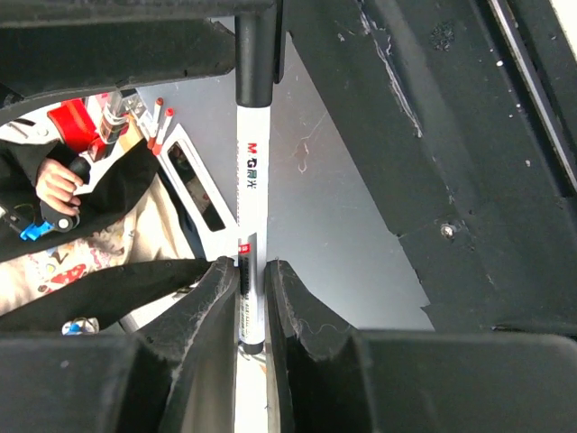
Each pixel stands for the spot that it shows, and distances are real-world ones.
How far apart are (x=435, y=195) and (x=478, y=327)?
0.12 metres

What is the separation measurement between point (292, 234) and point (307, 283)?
0.07m

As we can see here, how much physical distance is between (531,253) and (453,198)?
5.7 centimetres

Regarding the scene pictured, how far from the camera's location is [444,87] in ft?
0.79

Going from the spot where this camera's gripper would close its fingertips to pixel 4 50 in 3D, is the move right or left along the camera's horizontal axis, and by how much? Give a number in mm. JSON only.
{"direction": "left", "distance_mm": 77}

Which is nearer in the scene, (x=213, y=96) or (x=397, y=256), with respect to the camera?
(x=397, y=256)

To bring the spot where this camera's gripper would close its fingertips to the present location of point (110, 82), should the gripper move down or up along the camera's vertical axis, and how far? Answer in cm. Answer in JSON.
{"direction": "up", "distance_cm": 6.3}

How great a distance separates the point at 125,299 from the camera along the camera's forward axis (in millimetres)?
912

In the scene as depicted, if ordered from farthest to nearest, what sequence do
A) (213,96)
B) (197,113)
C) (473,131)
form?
(197,113) → (213,96) → (473,131)

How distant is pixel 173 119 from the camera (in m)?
0.56

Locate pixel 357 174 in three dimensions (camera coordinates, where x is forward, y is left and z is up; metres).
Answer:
(0.333, -0.057, 0.035)

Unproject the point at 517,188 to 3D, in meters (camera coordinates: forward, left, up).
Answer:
(0.240, -0.135, 0.016)

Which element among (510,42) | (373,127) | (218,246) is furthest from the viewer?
(218,246)

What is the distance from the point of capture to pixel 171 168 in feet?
2.08

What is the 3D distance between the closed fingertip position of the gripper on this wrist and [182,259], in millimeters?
815

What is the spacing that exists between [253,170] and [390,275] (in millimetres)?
273

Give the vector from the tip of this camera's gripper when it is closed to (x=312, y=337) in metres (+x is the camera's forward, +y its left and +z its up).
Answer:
(-0.076, -0.018, -0.004)

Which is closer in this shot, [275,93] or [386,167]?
[386,167]

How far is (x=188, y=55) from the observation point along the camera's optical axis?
0.447 ft

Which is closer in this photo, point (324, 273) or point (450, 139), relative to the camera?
point (450, 139)

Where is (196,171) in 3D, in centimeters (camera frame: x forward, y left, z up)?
(57.6, 13.8, 6.7)

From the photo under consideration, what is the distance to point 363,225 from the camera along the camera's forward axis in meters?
0.36

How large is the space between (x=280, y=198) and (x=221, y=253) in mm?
249

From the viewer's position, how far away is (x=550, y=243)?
241 millimetres

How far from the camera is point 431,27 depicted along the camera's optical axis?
9.01 inches

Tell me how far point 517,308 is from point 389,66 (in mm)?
187

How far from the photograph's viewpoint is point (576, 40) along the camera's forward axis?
0.607 feet
